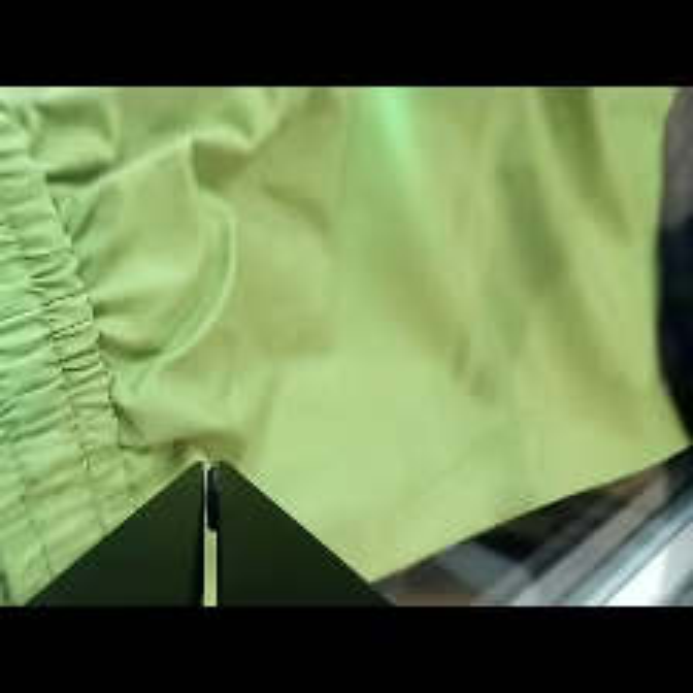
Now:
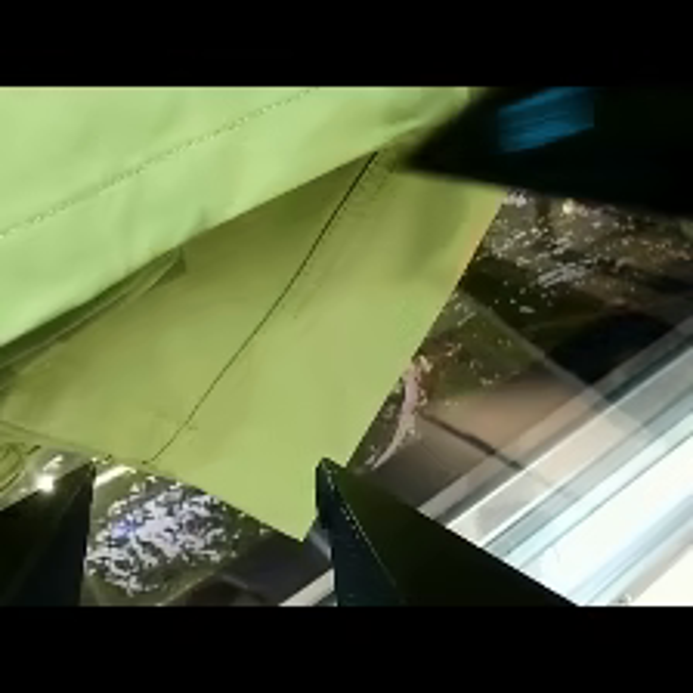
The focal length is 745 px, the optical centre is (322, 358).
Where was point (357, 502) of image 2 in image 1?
on the gripper
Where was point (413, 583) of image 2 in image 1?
on the gripper
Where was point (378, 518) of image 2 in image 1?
on the gripper
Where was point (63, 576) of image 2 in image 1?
on the gripper
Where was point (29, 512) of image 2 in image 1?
on the gripper
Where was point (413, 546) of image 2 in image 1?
on the gripper
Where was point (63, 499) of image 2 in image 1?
on the gripper
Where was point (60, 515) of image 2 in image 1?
on the gripper
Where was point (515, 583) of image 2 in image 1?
on the gripper
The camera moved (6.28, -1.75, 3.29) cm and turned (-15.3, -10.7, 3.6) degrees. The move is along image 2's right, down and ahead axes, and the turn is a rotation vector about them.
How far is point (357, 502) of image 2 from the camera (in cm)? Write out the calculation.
In image 1: it moves with the camera, so can't triangulate
Depth ≈ 13.9 cm
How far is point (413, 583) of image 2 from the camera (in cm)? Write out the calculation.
In image 1: it moves with the camera, so can't triangulate
Depth ≈ 10.9 cm
